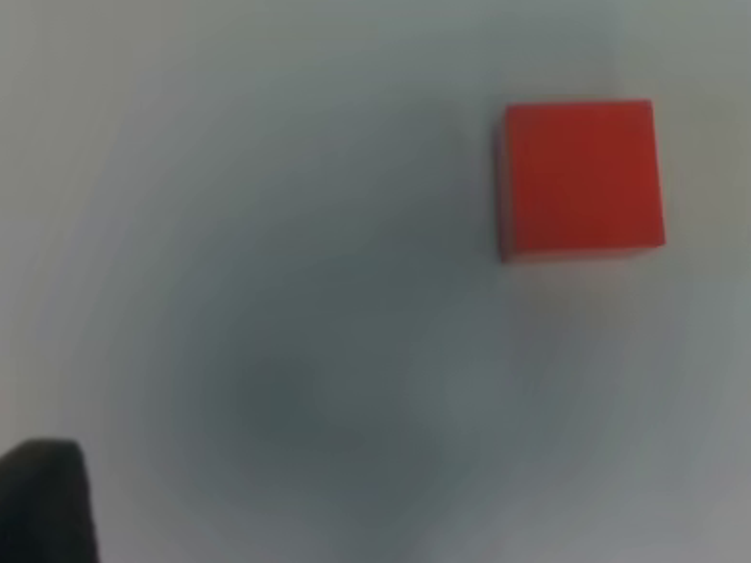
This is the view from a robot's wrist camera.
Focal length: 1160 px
Prompt: Find the left/right offset of the red block at (x=581, y=166) relative to the tips of the gripper. Measure in millimetres. Roughly is fine.
Response: right 16 millimeters

Prompt: How far does the hand have to reach forward to get level with the red block at (x=581, y=166) (millimetres)? Roughly is fine.
Response: around 180 millimeters

